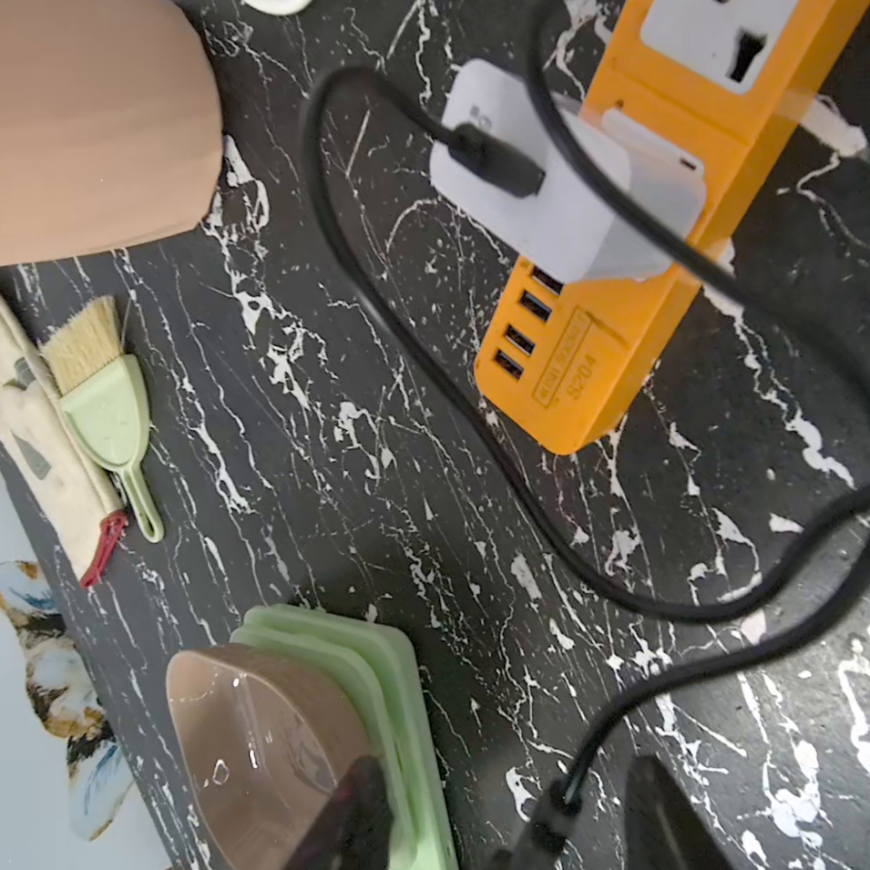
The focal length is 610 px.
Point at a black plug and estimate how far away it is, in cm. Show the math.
Pixel: (484, 155)
Edge pixels: (453, 139), (540, 186)
Size in pixels = √((540 − 453)² + (186 − 139)²) = 99 px
True size ≈ 2.0 cm
Distance from the camera = focal length × true size / size in pixels = 610 × 2.0 / 99 = 12.3 cm
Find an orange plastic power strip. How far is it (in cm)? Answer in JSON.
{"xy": [575, 342], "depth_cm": 19.7}
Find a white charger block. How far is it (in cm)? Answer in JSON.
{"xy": [563, 228], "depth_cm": 13.3}
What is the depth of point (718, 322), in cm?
20.0
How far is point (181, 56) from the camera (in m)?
0.28
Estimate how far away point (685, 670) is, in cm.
23.6
